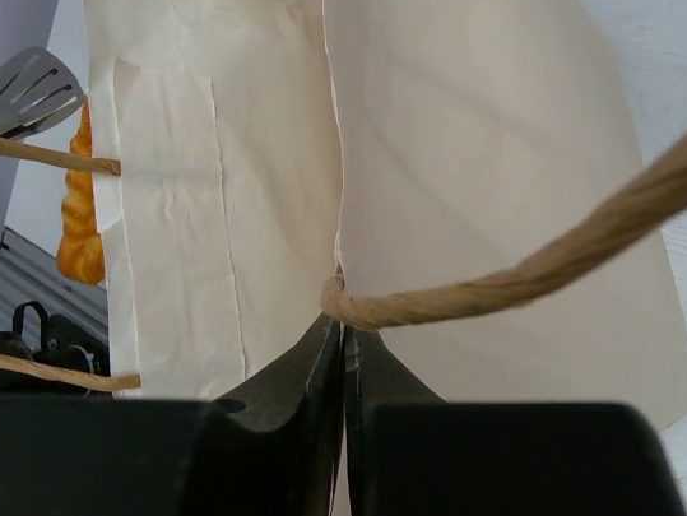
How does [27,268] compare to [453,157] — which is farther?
[27,268]

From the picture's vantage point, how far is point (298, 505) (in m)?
0.061

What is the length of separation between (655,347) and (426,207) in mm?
186

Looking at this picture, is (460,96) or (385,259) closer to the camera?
(385,259)

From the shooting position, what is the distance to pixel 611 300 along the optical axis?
1.101ft

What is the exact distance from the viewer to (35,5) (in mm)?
723

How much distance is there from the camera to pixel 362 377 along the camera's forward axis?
89 millimetres

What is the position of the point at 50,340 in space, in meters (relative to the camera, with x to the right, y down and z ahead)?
(-0.385, 0.109, 0.669)

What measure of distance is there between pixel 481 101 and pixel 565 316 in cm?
16.3

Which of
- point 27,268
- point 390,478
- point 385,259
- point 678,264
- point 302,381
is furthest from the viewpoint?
point 27,268

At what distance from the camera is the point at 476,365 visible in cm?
32.3

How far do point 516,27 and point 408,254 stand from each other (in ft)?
0.634

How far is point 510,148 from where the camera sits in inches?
13.72

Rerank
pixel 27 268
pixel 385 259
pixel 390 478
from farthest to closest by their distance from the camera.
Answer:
pixel 27 268
pixel 385 259
pixel 390 478

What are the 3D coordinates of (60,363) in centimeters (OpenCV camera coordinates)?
(-32.9, 12.3, 59.2)

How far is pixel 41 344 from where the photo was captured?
67.4 centimetres

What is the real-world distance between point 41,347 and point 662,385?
705 mm

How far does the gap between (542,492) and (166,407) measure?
0.98 inches

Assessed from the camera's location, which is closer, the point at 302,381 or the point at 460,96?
the point at 302,381

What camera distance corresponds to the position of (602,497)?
2.9 centimetres

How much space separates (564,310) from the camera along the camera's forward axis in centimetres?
33.7

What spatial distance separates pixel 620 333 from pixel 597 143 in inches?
5.27

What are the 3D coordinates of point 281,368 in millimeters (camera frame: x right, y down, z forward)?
(-12, 21, 94)
